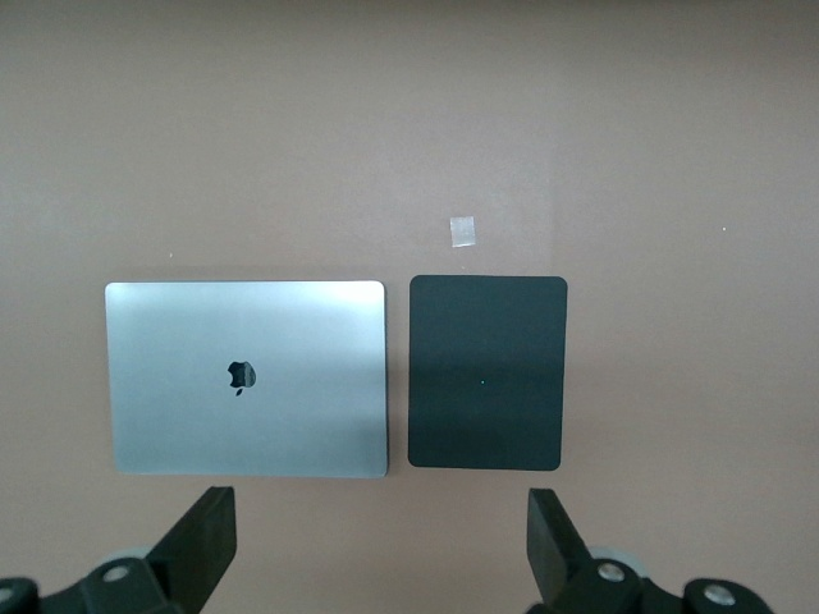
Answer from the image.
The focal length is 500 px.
To give the small pale tape square located at (462, 227) more sideways clearance from the Apple logo located at (243, 371), which way should the small pale tape square located at (462, 227) be slid in the image, right or left?

right

Seen from the camera, which direction should I sweep my arm to get from the small pale tape square located at (462, 227) over to the Apple logo located at (243, 371): right or left?

left

